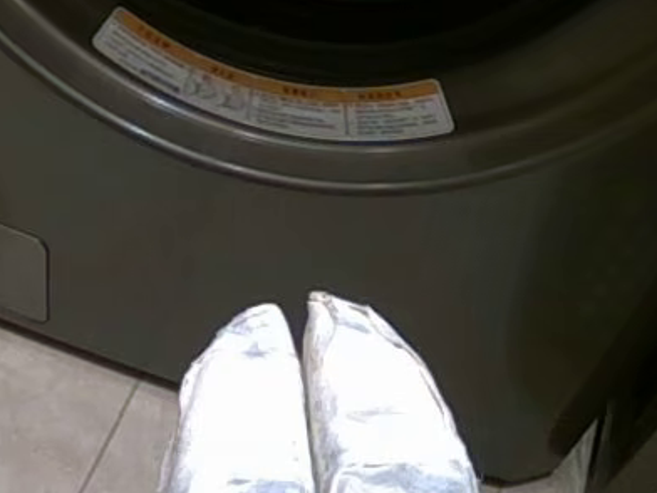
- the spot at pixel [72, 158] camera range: 800 mm
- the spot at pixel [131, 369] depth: 1005 mm
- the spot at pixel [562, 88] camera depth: 682 mm
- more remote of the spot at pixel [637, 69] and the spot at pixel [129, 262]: The spot at pixel [129, 262]
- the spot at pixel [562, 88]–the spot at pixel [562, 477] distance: 458 mm
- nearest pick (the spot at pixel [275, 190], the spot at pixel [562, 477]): The spot at pixel [275, 190]
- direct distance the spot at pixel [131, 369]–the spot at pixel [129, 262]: 171 mm
